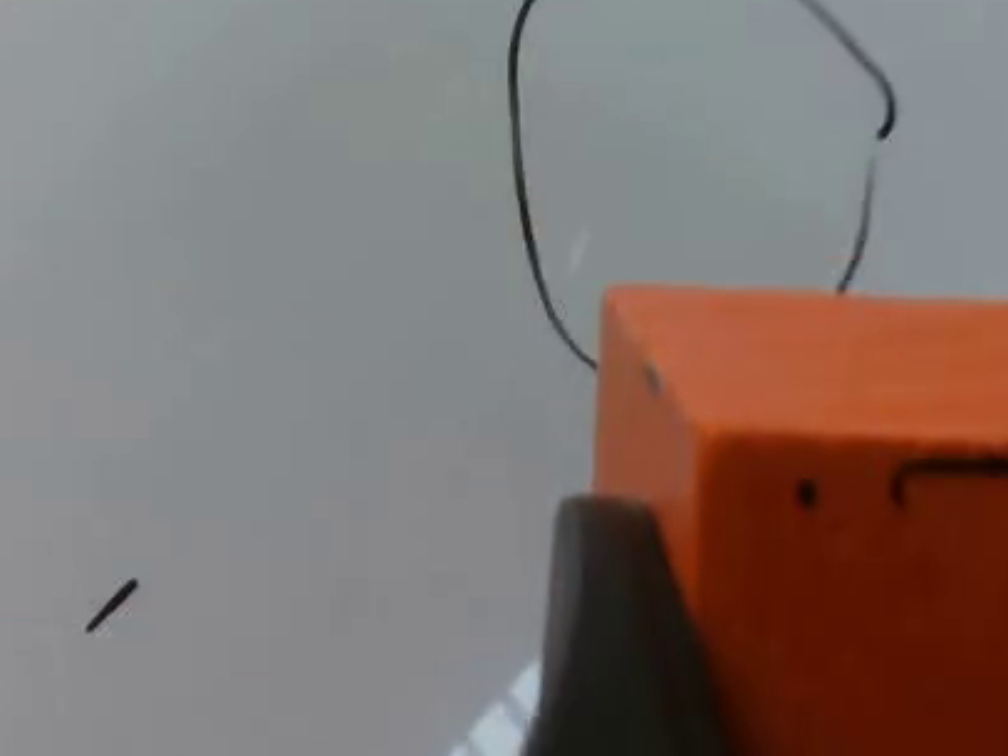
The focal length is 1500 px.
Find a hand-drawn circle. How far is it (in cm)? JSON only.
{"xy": [699, 149], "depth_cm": 34.7}
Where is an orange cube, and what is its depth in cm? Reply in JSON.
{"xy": [910, 519], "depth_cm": 9.8}
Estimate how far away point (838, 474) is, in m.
0.098
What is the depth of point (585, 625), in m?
0.094
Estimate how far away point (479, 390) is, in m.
0.330
